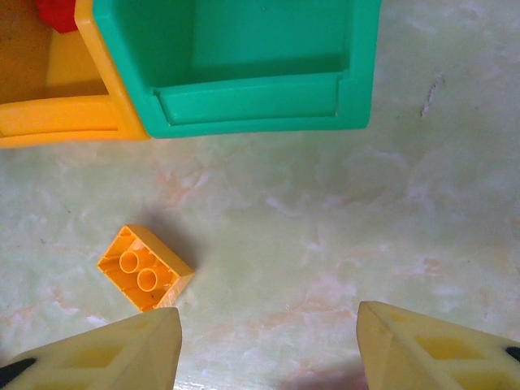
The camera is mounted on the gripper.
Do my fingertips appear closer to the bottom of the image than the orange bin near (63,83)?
Yes.
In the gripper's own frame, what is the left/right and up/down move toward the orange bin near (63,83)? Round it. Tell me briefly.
Move 6 in left and 2 in up.
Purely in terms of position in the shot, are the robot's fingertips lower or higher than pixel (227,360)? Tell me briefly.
In the shot, the robot's fingertips appear higher than pixel (227,360).
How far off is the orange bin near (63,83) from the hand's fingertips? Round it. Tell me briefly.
9 in away.
